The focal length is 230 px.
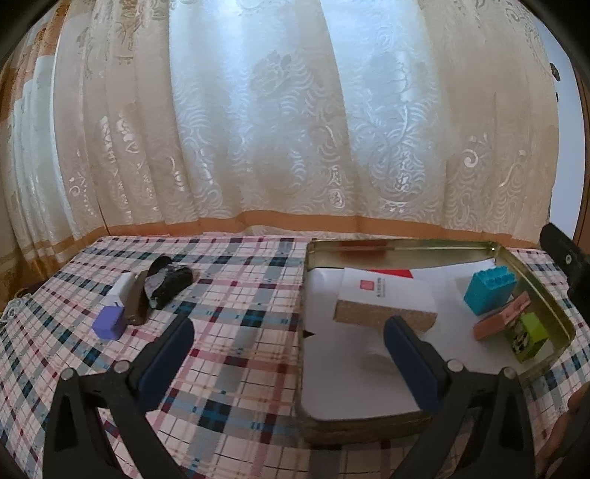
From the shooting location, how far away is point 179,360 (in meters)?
0.079

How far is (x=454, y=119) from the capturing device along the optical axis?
0.819 feet

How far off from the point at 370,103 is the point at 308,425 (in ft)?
1.174

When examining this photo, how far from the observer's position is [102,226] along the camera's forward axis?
447 millimetres

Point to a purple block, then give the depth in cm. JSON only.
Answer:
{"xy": [108, 322], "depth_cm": 17.7}

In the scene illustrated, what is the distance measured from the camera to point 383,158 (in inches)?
12.04

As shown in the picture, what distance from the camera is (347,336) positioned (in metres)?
0.185

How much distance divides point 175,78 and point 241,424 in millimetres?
437

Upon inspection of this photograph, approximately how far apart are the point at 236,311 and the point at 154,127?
1.106ft

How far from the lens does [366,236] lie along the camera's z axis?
369 mm

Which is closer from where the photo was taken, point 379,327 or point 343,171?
point 379,327

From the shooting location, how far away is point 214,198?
0.361 metres

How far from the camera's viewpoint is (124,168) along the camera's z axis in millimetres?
362

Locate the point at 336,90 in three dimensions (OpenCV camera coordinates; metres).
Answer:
(0.058, -0.203, 0.259)

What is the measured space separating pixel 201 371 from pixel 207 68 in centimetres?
40.8

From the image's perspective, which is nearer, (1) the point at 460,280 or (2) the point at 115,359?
(2) the point at 115,359

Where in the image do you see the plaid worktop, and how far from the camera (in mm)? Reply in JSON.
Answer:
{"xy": [239, 296], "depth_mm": 251}

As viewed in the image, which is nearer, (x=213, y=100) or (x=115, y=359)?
(x=115, y=359)

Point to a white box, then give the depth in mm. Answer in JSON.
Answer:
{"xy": [384, 300], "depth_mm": 150}

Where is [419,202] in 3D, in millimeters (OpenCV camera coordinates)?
(197, -61, 322)
